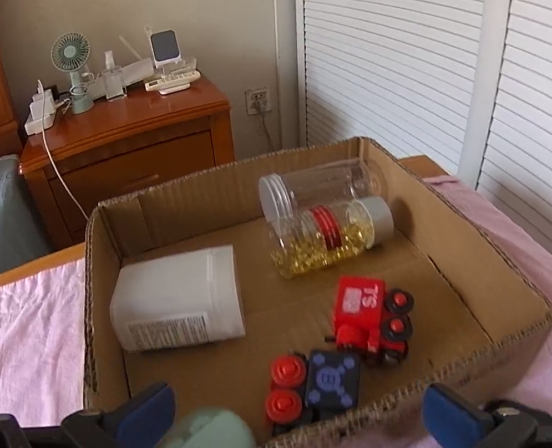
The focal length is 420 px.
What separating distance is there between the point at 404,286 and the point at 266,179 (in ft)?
0.450

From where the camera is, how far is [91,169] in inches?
32.07

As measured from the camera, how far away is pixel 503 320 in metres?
0.231

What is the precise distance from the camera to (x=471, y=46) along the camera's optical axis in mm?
596

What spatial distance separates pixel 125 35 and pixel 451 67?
85.5 cm

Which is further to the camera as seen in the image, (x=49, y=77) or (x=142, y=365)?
(x=49, y=77)

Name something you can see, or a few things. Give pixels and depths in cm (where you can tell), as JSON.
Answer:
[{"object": "box", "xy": [515, 345], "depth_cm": 17.6}, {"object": "blue-and-red car", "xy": [315, 386], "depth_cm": 20.5}, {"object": "capsule jar", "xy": [332, 237], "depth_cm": 29.3}, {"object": "clear jar", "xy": [321, 187]}, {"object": "white tub", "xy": [180, 300], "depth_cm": 24.4}, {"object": "red train", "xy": [374, 320], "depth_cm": 23.5}]

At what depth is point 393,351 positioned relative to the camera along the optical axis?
226 mm

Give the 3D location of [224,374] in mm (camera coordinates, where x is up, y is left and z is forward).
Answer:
(-93, 33, 245)

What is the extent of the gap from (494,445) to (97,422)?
0.307ft

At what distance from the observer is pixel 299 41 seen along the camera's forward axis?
121.0 centimetres

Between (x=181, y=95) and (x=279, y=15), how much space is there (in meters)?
0.479

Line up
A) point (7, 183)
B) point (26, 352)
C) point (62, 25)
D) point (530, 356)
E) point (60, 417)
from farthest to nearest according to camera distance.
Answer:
1. point (62, 25)
2. point (7, 183)
3. point (26, 352)
4. point (60, 417)
5. point (530, 356)

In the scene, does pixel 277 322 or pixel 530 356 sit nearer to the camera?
pixel 530 356

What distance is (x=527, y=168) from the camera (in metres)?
0.534

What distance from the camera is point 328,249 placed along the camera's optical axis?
0.295 meters

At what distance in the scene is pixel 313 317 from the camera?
27.8 centimetres

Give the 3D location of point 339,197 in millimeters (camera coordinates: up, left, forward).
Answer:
(23, -52, 345)
